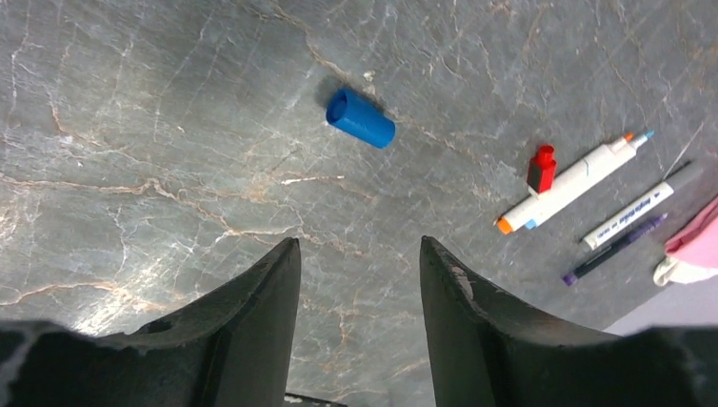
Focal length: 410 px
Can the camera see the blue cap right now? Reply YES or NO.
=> YES
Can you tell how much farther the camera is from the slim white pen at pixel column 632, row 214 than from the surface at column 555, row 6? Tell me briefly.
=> Estimated 17.0 centimeters.
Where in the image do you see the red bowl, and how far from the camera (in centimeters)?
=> I don't see any red bowl in this image.
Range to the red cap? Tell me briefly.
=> Maybe 25.8 centimeters.
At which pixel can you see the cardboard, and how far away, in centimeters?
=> No cardboard in view, so I can't say.
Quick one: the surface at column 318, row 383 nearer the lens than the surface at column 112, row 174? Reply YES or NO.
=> NO
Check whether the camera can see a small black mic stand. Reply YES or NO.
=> NO
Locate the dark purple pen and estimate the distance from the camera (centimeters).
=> column 615, row 249, 41.0 centimeters
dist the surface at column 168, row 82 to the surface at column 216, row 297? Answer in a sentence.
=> That's roughly 9.6 centimeters.
